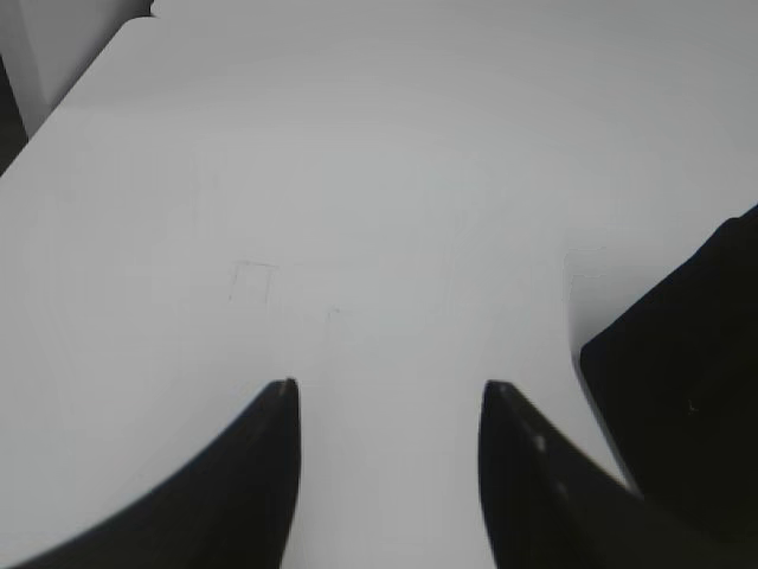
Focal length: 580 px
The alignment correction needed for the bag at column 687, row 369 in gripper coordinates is 0.147 m to the right and 0.075 m down.
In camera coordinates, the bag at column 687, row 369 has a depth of 0.289 m.
